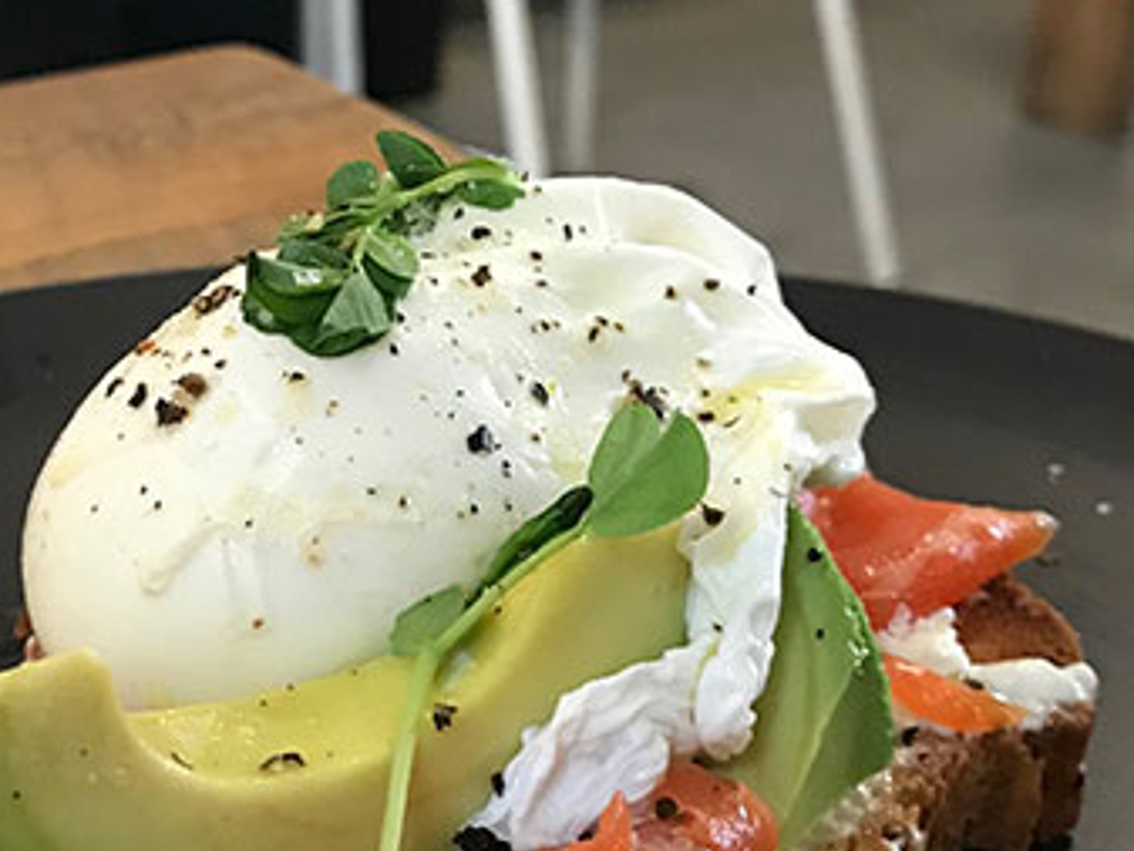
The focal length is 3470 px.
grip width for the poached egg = 5.7 centimeters
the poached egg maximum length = 8.5 centimeters
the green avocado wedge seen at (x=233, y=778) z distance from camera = 30.5 centimeters
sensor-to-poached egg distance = 34.5 centimeters
